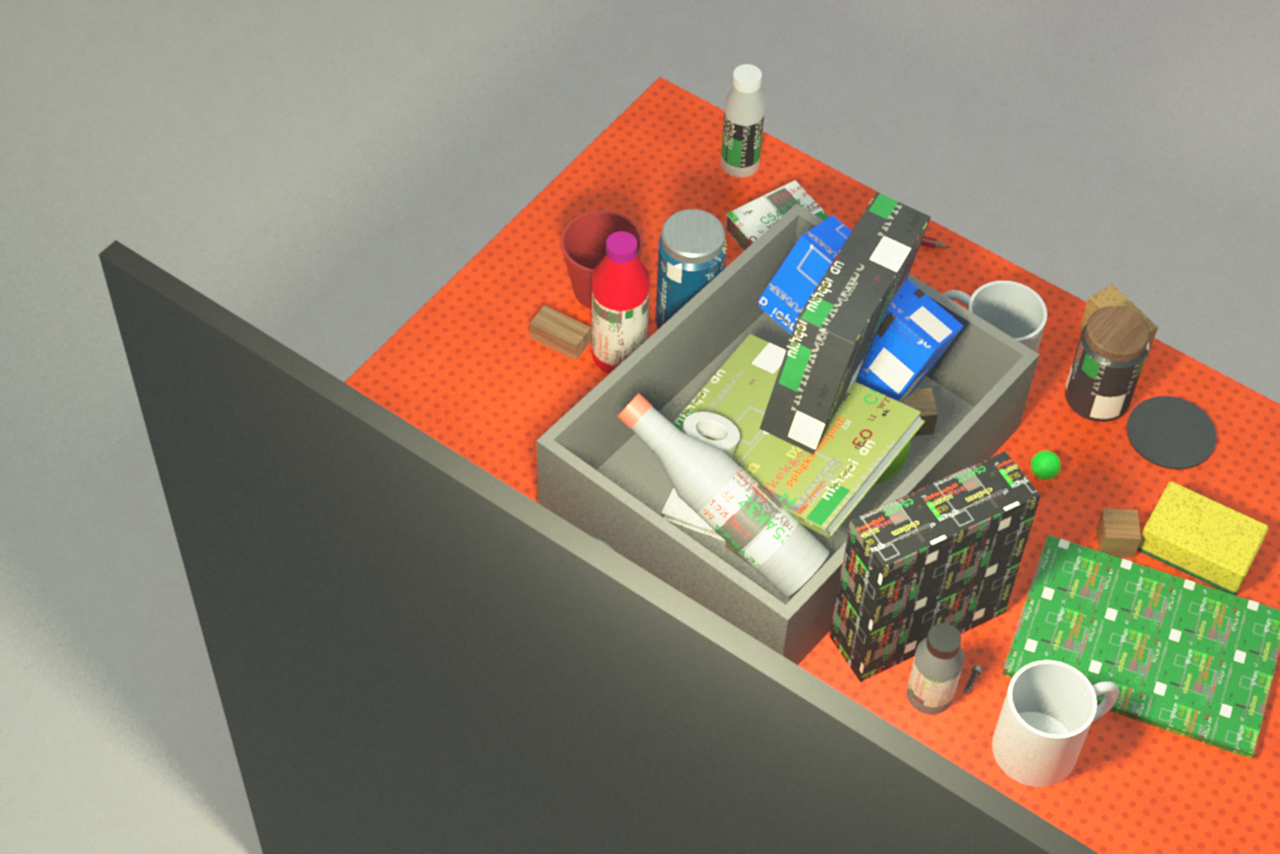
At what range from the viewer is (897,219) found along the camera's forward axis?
6.697 feet

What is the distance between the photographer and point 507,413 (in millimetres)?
2199

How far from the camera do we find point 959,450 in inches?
81.33

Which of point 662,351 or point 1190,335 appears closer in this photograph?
point 662,351

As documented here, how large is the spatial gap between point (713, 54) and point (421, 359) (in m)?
1.541

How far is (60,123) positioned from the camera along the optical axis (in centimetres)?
350.3

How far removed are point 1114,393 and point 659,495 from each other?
0.468 m

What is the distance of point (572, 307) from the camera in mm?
2283

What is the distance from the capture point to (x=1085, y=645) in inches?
80.26

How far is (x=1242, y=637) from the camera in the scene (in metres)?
2.048

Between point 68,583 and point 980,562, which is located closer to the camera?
point 980,562

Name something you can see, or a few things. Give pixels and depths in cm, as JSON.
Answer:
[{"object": "bottle", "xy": [619, 303], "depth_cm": 213.8}]

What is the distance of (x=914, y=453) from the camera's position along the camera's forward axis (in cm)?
217.6

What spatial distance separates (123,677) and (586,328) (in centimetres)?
102.0

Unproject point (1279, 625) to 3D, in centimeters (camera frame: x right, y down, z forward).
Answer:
(61.0, 18.9, 205.7)

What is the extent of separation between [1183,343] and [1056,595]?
1.316m

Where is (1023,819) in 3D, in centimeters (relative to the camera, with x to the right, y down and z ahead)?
(26.4, 27.1, 148.7)

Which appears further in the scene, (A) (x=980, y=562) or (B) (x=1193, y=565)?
(B) (x=1193, y=565)
